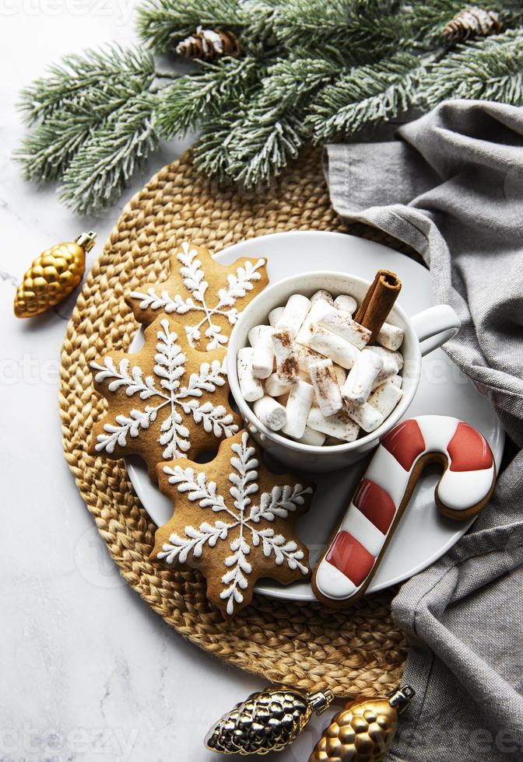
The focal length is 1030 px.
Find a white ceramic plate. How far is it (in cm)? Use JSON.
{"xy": [429, 399], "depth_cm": 56.7}
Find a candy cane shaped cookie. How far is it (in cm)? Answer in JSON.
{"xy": [396, 494], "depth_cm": 53.5}
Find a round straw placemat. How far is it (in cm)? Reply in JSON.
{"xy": [110, 489], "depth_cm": 57.7}
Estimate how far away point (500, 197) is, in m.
0.589
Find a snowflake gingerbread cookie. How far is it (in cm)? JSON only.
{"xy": [233, 522], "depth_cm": 52.9}
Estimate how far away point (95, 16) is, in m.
0.667
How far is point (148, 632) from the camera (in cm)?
57.9
